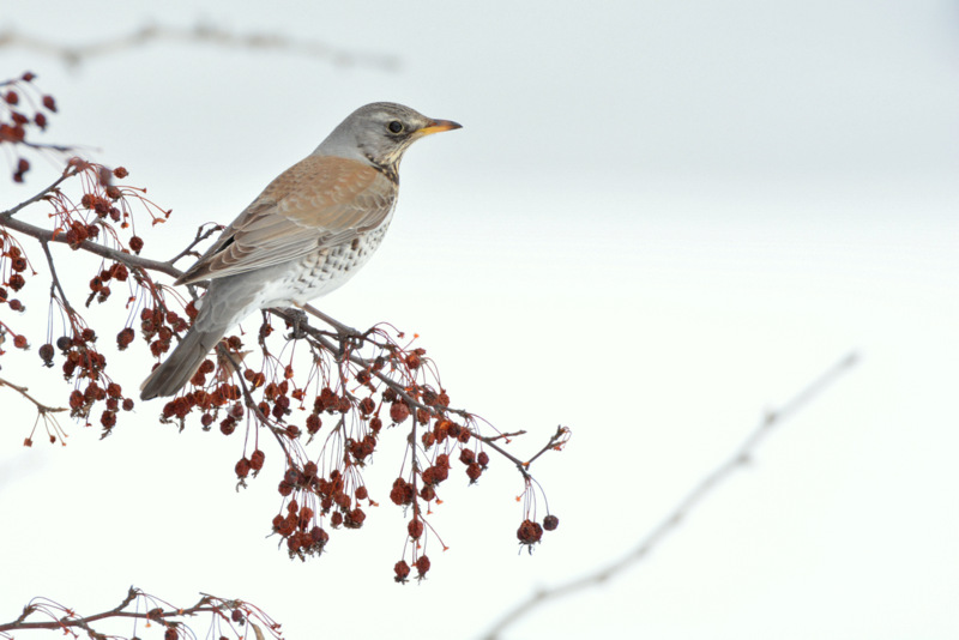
From the viewpoint of this photo, the spot at pixel (331, 490) is 64.2 centimeters away.
Ranking the spot at pixel (321, 204) and the spot at pixel (212, 379) by depth, the farther comes out as the spot at pixel (321, 204).
The bird at (299, 231) sits 78.0 centimeters from the camera.
